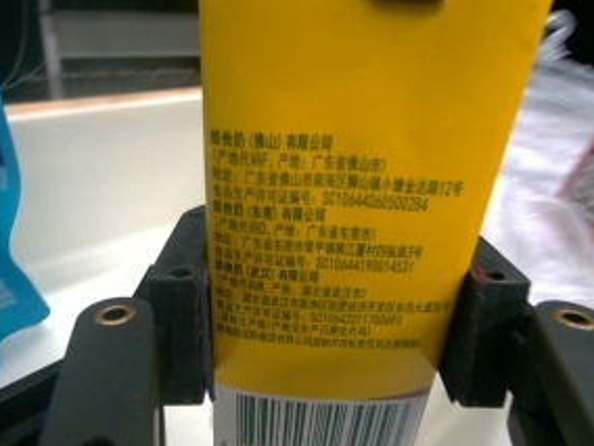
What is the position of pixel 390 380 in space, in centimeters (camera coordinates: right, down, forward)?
(1.7, 3.0, 8.7)

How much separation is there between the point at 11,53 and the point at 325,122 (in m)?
1.939

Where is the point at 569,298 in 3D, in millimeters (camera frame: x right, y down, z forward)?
(97, 27, 165)

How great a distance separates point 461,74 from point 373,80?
0.012 meters

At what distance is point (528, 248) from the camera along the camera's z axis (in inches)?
6.78

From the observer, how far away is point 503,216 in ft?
0.584

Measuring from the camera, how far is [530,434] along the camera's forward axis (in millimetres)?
71

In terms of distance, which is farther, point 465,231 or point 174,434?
point 174,434

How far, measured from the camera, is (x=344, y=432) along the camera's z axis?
0.092 m

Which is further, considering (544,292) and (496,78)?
(544,292)

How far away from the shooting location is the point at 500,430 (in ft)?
0.401

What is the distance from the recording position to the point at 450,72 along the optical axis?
63 millimetres

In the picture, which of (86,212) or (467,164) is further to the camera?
(86,212)

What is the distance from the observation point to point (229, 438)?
9.3 cm

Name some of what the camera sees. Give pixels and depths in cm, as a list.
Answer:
- carton [341, 162]: 6.8 cm

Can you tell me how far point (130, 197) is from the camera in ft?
0.774

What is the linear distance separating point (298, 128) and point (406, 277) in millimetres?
31
